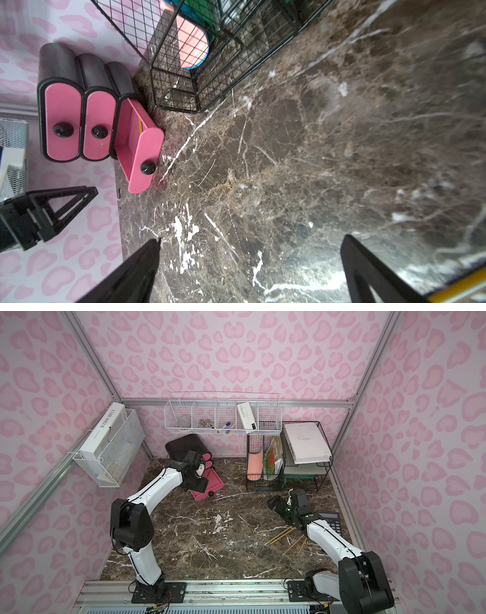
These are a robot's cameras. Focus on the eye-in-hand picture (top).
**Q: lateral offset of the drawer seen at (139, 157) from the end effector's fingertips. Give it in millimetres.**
Left: 226 mm

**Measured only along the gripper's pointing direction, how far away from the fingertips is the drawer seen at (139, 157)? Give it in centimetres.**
26.3 cm

